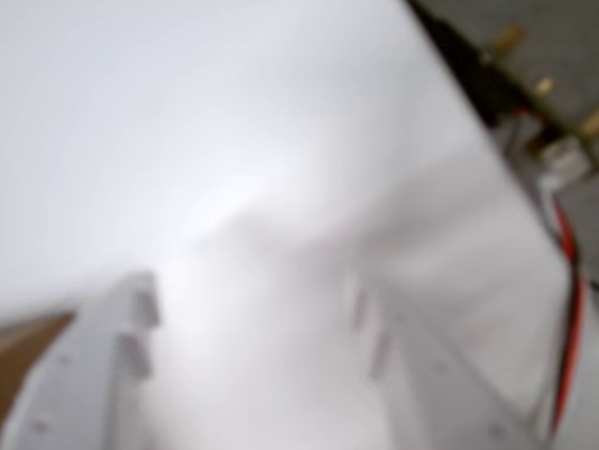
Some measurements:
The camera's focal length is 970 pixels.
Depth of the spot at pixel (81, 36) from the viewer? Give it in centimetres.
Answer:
24.4 centimeters
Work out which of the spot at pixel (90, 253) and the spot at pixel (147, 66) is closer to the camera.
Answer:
the spot at pixel (147, 66)
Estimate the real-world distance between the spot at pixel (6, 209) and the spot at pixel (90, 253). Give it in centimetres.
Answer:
2.8 centimeters
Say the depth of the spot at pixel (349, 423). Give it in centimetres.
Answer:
25.4 centimeters
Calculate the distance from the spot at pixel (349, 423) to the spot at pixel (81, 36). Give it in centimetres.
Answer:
12.1 centimeters
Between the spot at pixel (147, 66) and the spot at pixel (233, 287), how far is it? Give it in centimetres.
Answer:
6.2 centimeters
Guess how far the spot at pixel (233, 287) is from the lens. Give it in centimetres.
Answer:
25.7 centimeters
